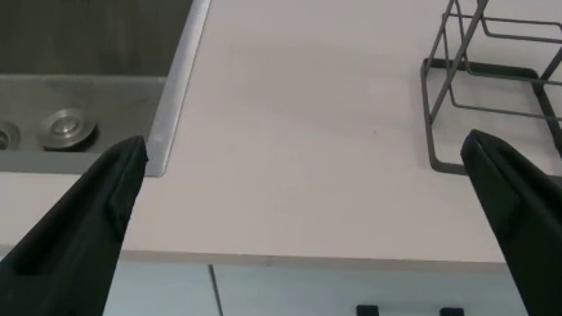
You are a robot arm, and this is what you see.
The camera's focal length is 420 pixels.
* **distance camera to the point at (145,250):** 28.8 cm.
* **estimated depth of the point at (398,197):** 32.5 cm.
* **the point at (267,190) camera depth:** 32.6 cm.
